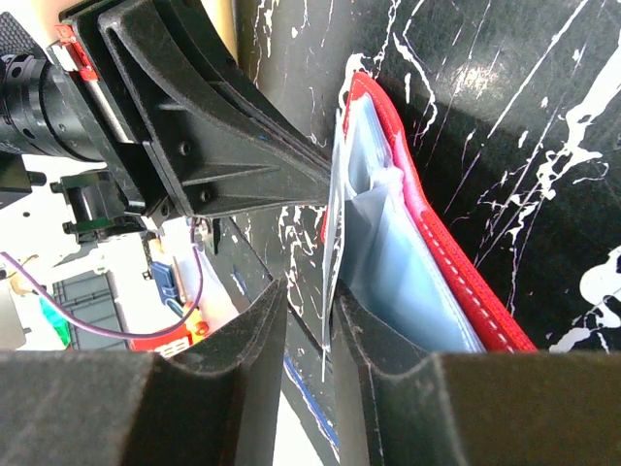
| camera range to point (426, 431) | 3.9 cm |
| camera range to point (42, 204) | 40.6 cm |
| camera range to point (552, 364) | 3.3 cm |
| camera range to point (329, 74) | 19.1 cm |
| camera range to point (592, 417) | 3.0 cm |
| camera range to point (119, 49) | 14.0 cm |
